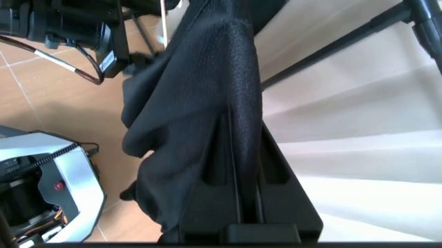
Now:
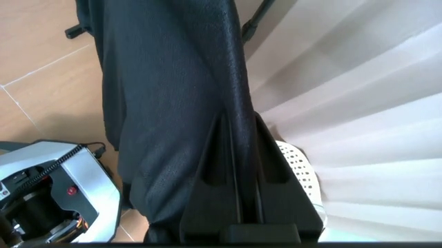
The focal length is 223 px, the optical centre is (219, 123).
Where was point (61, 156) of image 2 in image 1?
[55, 150]
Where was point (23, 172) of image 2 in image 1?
[15, 159]
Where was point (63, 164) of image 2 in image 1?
[55, 159]
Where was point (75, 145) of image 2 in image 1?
[71, 143]
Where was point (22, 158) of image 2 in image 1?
[17, 147]
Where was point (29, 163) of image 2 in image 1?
[23, 152]
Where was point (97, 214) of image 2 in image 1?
[78, 212]
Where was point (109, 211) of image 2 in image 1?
[89, 212]
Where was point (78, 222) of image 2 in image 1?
[56, 213]
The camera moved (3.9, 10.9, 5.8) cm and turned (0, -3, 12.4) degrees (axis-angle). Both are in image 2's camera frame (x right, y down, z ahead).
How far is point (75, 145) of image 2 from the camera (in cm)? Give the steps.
Match in image 1: (71, 143)
Lens distortion: small
With the camera's turn undone = (71, 143) rotated by (0, 3, -12.4) degrees = (95, 171)
Shift in y = 171 - 145 = 26 px
Pixels from centre = 171 - 123 = 48 px
Depth = (focal length * move down - pixels from centre * move ahead) / shift = (223 * 10.9 - 48 * 5.8) / 26 = (2430.7 - 278.4) / 26 = 2152.3 / 26 = 82.8 cm
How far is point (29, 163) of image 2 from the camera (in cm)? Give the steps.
Match in image 1: (23, 152)
Lens distortion: small
With the camera's turn undone = (23, 152) rotated by (0, 3, -12.4) degrees = (53, 189)
Shift in y = 189 - 163 = 26 px
Pixels from centre = 189 - 123 = 66 px
Depth = (focal length * move down - pixels from centre * move ahead) / shift = (223 * 10.9 - 66 * 5.8) / 26 = (2430.7 - 382.8) / 26 = 2047.9 / 26 = 78.8 cm
